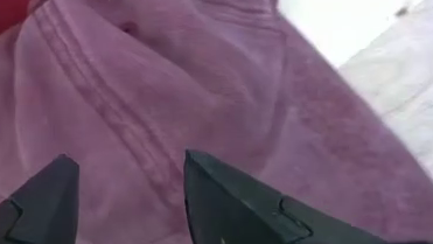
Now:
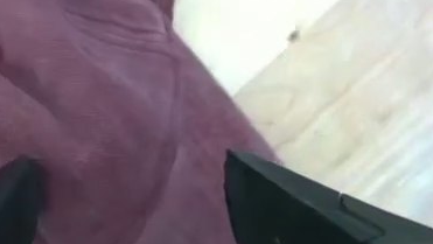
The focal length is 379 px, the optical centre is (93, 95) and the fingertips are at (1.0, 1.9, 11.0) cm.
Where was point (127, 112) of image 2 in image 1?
[246, 74]
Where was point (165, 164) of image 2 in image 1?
[278, 118]
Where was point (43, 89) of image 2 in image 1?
[178, 53]
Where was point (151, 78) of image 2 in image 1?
[262, 49]
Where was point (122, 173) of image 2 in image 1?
[245, 121]
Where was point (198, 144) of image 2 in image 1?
[306, 105]
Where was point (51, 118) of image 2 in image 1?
[185, 75]
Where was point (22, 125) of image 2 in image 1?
[162, 80]
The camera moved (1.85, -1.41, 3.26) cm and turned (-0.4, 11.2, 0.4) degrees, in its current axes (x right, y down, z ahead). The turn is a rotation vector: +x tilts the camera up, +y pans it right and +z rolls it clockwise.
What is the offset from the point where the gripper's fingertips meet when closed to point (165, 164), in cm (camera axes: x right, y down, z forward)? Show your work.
Match in image 1: (278, 118)
Lens distortion: small
With the camera's turn undone = (278, 118) rotated by (0.4, -11.2, -0.4) degrees = (193, 113)
Disparity in y = 113 − 164 = -51 px
Pixels from centre = 113 − 95 = 18 px
Depth = (focal length × move down − pixels from centre × move ahead) / disparity = (379 × (-1.41) − 18 × 3.26) / (-51) = (-534.39 − 58.68) / (-51) = -593.07 / (-51) = 11.6 cm
Right of the camera = (x − centre x) × depth / focal length = (165 − 93) × 11.6 / 379 = 2.2 cm
Down from the camera = (y − centre y) × depth / focal length = (164 − 95) × 11.6 / 379 = 2.1 cm
Offset = (right, down, depth) − fingertips = (2.2, 2.1, 11.6) − (1.0, 1.9, 11.0) = (1.2, 0.2, 0.6) cm
Between the fingers? maybe
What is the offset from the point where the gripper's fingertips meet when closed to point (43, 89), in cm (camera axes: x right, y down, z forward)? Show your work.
Match in image 1: (178, 53)
Lens distortion: small
With the camera's turn undone = (178, 53) rotated by (0.4, -11.2, -0.4) degrees = (102, 51)
Disparity in x = 102 − 43 = 59 px
Pixels from centre = 102 − 93 = 9 px
Depth = (focal length × move right − pixels from centre × move ahead) / disparity = (379 × 1.85 − 9 × 3.26) / 59 = (701.15 − 29.34) / 59 = 671.81 / 59 = 11.4 cm
Right of the camera = (x − centre x) × depth / focal length = (43 − 93) × 11.4 / 379 = -1.5 cm
Down from the camera = (y − centre y) × depth / focal length = (89 − 95) × 11.4 / 379 = -0.2 cm
Offset = (right, down, depth) − fingertips = (-1.5, -0.2, 11.4) − (1.0, 1.9, 11.0) = (-2.5, -2.1, 0.4) cm
Between the fingers? no
